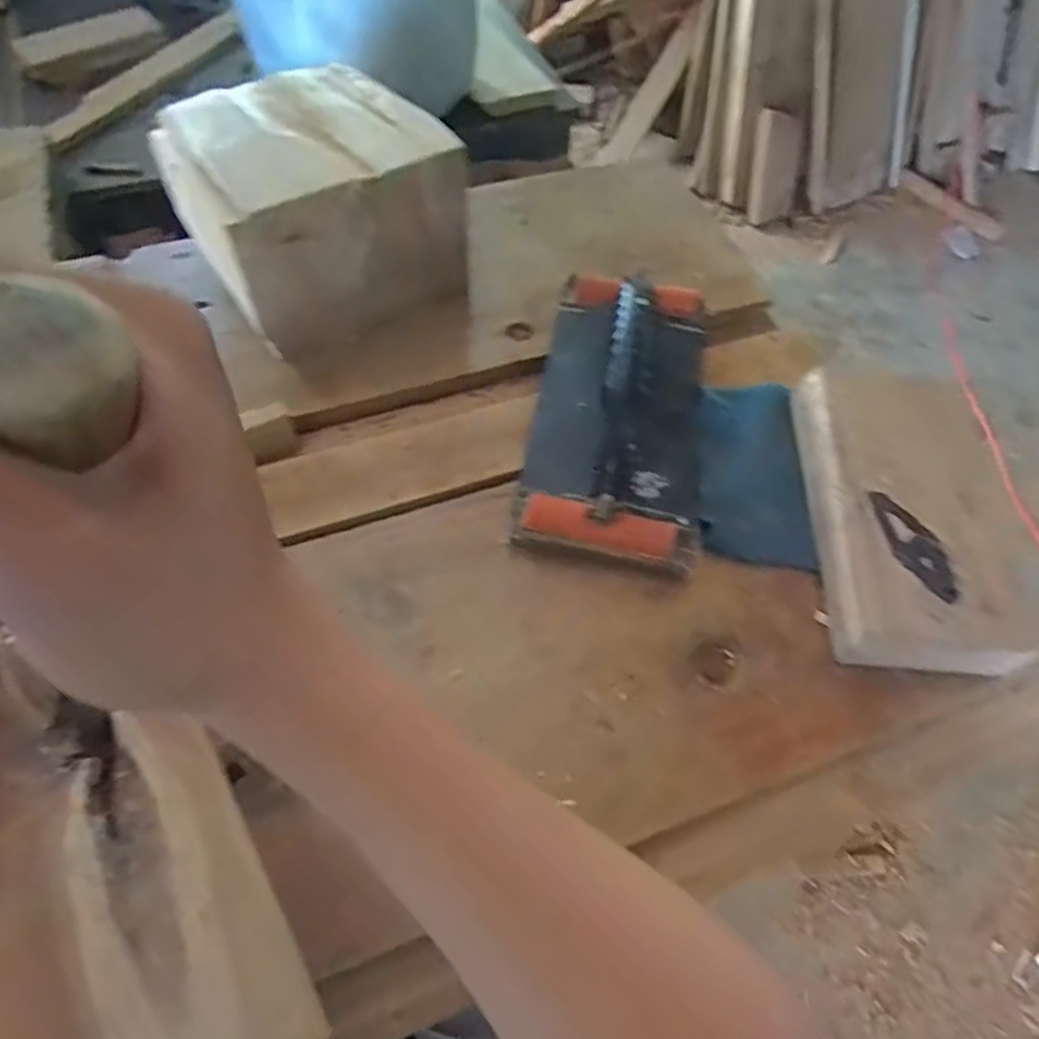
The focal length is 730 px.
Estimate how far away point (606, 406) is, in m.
0.393
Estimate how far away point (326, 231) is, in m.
0.417
